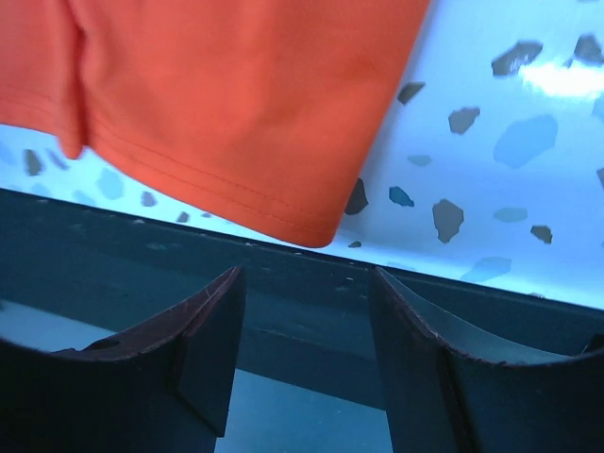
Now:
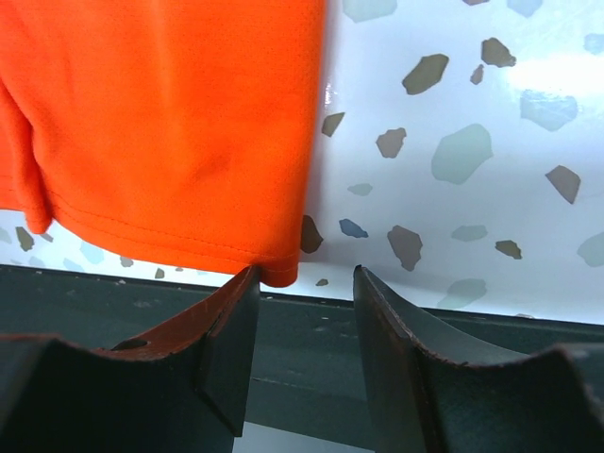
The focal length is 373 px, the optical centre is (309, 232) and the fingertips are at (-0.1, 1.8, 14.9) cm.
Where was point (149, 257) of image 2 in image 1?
[189, 198]
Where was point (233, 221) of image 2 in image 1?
[287, 175]
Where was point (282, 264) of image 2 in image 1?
[322, 225]
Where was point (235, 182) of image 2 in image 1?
[300, 136]
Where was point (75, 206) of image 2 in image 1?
[121, 135]
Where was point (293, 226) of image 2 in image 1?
[344, 190]
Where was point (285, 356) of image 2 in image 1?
[299, 311]
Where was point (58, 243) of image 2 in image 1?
[75, 172]
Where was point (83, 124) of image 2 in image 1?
[145, 49]
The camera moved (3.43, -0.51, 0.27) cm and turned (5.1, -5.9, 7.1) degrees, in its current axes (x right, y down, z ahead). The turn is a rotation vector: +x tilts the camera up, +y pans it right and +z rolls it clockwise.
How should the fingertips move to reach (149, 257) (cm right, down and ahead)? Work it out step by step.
Match in image 1: (189, 198)
Lens distortion: small
Without the rotation = (189, 198) rotated by (-5.1, 5.9, -7.1) degrees = (229, 244)
Disparity in x = 229 - 149 = 80 px
Pixels from centre = 229 - 309 = -80 px
Depth = (focal length · move right - pixels from centre · move ahead) / disparity = (373 · 3.43 - (-80) · 0.27) / 80 = (1279.39 - (-21.6)) / 80 = 1300.99 / 80 = 16.3 cm
Right of the camera = (x - centre x) · depth / focal length = (149 - 309) · 16.3 / 373 = -7.0 cm
Down from the camera = (y - centre y) · depth / focal length = (257 - 232) · 16.3 / 373 = 1.1 cm
Offset = (right, down, depth) - fingertips = (-7.0, 1.1, 16.3) - (-0.1, 1.8, 14.9) = (-6.9, -0.7, 1.4) cm
Between the fingers? no
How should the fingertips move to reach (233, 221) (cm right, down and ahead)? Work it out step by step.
Match in image 1: (287, 175)
Lens distortion: small
Without the rotation = (287, 175) rotated by (-5.1, 5.9, -7.1) degrees = (321, 209)
Disparity in x = 321 - 233 = 88 px
Pixels from centre = 321 - 309 = 12 px
Depth = (focal length · move right - pixels from centre · move ahead) / disparity = (373 · 3.43 - 12 · 0.27) / 88 = (1279.39 - 3.24) / 88 = 1276.15 / 88 = 14.5 cm
Right of the camera = (x - centre x) · depth / focal length = (233 - 309) · 14.5 / 373 = -3.0 cm
Down from the camera = (y - centre y) · depth / focal length = (221 - 232) · 14.5 / 373 = -0.4 cm
Offset = (right, down, depth) - fingertips = (-3.0, -0.4, 14.5) - (-0.1, 1.8, 14.9) = (-2.9, -2.2, -0.4) cm
Between the fingers? maybe
